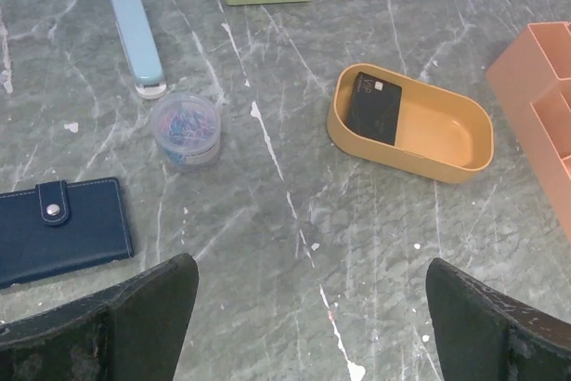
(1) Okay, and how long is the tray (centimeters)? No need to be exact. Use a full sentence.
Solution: Based on the photo, the length of the tray is estimated at 19 centimetres.
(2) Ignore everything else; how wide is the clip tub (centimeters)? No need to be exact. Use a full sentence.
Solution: The physical width of the clip tub comes out to 6 centimetres.
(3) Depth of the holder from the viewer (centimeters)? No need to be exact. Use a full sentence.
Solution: From the viewpoint of this photo, the holder is 33 centimetres away.
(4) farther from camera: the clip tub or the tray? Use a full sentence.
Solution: In terms of distance to the camera, between the clip tub and the tray the larger belongs to the tray.
